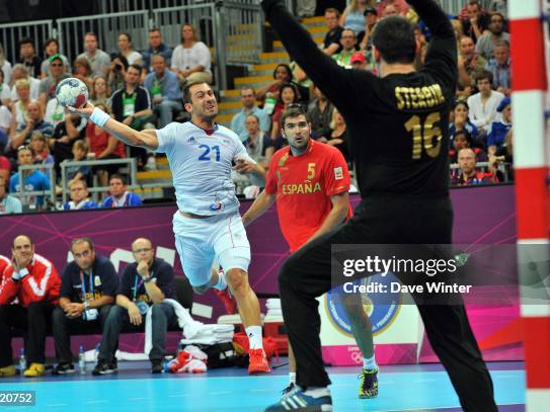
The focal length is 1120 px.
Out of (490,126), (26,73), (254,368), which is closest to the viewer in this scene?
(254,368)

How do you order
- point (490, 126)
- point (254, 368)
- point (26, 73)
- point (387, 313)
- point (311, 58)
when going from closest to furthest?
point (311, 58), point (254, 368), point (387, 313), point (490, 126), point (26, 73)

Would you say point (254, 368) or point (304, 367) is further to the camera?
point (254, 368)

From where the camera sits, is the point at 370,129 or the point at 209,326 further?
the point at 209,326

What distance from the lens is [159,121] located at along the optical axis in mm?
19892

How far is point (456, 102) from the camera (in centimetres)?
1715

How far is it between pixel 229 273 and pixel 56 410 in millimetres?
2091

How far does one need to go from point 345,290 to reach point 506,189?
15.5 ft

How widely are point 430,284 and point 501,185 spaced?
776cm

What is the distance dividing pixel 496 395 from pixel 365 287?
2.36m

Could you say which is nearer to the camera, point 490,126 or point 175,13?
point 490,126

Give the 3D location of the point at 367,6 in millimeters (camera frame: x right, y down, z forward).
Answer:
(1662, -3597, 20202)

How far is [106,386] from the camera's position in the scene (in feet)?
42.8

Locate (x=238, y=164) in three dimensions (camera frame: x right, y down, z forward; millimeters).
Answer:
(-366, -416, 11235)

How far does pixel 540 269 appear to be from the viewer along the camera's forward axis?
5.74 metres

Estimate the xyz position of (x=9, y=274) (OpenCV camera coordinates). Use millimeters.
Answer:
(-3772, 979, 15931)

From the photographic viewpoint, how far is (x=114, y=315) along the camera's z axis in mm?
14899

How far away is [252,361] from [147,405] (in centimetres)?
140

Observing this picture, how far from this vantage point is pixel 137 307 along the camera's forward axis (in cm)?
1497

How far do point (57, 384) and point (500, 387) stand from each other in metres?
5.59

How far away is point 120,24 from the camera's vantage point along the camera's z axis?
2306 centimetres

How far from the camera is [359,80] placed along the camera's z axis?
664 cm

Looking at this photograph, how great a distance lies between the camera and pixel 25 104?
862 inches
